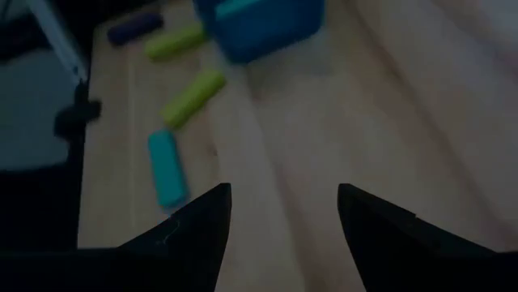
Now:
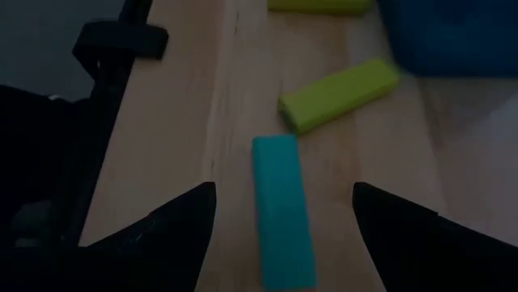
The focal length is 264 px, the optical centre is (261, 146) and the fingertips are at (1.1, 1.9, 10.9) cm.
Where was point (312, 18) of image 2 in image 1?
[179, 54]
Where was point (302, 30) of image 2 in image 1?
[173, 65]
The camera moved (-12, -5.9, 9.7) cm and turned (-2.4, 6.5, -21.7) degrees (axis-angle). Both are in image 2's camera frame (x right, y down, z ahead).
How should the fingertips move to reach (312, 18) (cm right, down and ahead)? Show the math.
Match in image 1: (179, 54)
Lens distortion: small
With the camera's turn undone = (179, 54) rotated by (2.4, -6.5, 21.7) degrees = (189, 7)
Shift in x = 189 − 312 = -123 px
Pixels from centre = 189 − 261 = -72 px
Depth = (focal length × move right − pixels from centre × move ahead) / shift = (264 × (-12) − (-72) × 9.7) / (-123) = (-3168 − (-698.4)) / (-123) = -2469.6 / (-123) = 20.1 cm
Right of the camera ≈ 4.0 cm
Down from the camera ≈ -9.9 cm
From the fingertips = (right, down, depth) − fingertips = (4.0, -9.9, 20.1) − (1.1, 1.9, 10.9) = (2.9, -11.8, 9.2) cm
Between the fingers? no
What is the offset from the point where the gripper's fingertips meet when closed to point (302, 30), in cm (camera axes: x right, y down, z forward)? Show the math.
Match in image 1: (173, 65)
Lens distortion: small
With the camera's turn undone = (173, 65) rotated by (2.4, -6.5, 21.7) degrees = (178, 15)
Shift in x = 178 − 302 = -124 px
Pixels from centre = 178 − 261 = -83 px
Depth = (focal length × move right − pixels from centre × move ahead) / shift = (264 × (-12) − (-83) × 9.7) / (-124) = (-3168 − (-805.1)) / (-124) = -2362.9 / (-124) = 19.1 cm
Right of the camera = (x − centre x) × depth / focal length = (302 − 261) × 19.1 / 264 = 3.0 cm
Down from the camera = (y − centre y) × depth / focal length = (30 − 146) × 19.1 / 264 = -8.4 cm
From the fingertips = (right, down, depth) − fingertips = (3.0, -8.4, 19.1) − (1.1, 1.9, 10.9) = (1.9, -10.3, 8.2) cm
Between the fingers? no
